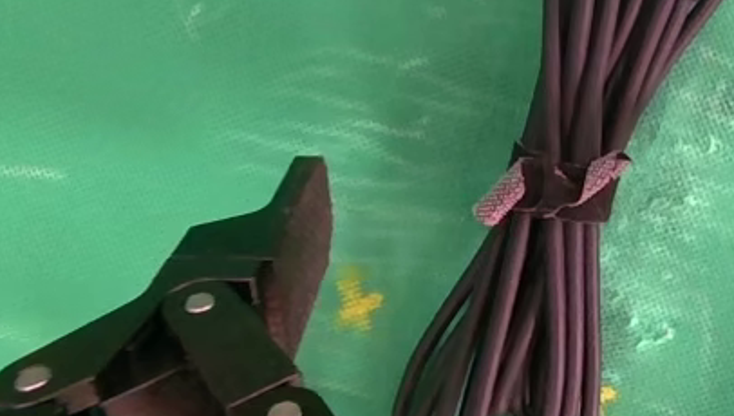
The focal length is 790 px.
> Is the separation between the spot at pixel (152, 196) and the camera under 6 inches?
No
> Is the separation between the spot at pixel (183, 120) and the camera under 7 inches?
No
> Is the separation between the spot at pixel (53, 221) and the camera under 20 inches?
Yes
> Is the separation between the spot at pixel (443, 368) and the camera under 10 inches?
Yes
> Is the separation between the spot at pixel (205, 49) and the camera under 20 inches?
Yes
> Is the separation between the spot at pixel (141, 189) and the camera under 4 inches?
No
